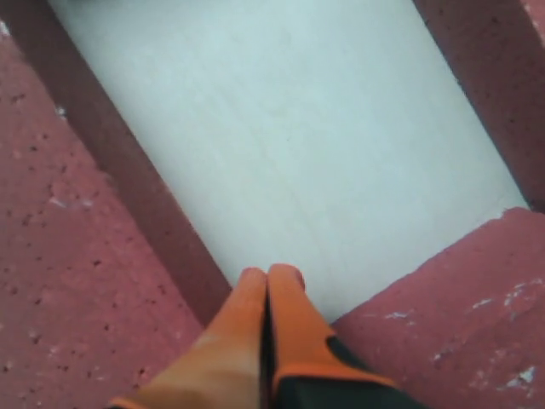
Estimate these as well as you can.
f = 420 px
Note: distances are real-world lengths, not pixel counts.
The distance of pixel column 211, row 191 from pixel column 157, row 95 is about 40 mm.
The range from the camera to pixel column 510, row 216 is 158 mm.
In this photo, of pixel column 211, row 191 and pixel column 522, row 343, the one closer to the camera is pixel column 522, row 343.
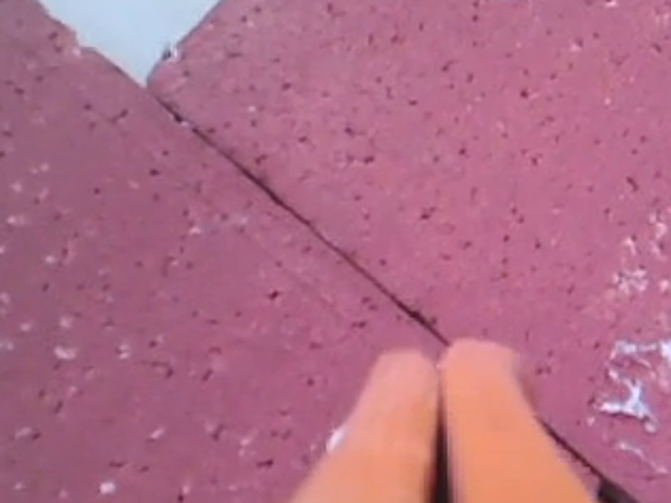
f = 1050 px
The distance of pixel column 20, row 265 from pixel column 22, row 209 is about 10 mm.
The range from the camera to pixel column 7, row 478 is 195 mm.
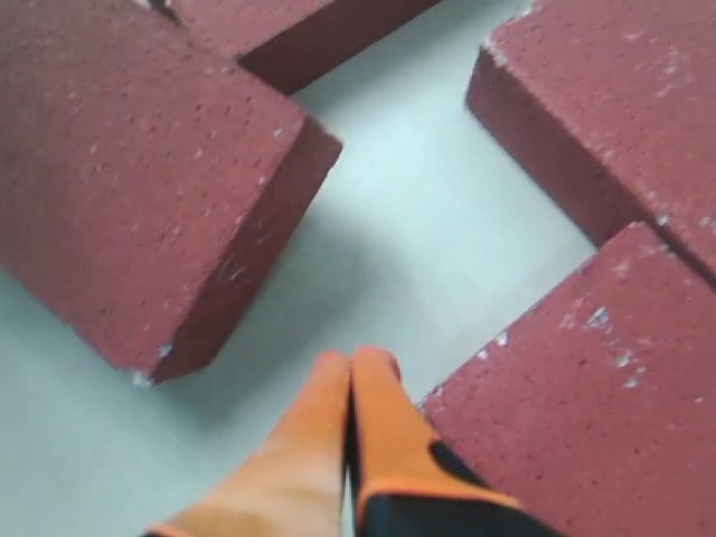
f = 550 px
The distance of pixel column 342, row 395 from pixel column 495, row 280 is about 191 mm.
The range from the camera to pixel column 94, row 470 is 242 mm.
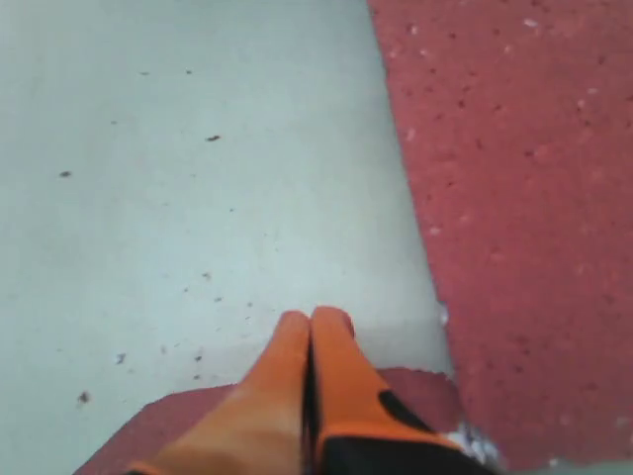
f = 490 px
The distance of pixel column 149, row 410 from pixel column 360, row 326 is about 85 mm.
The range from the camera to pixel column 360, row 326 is 168 mm.
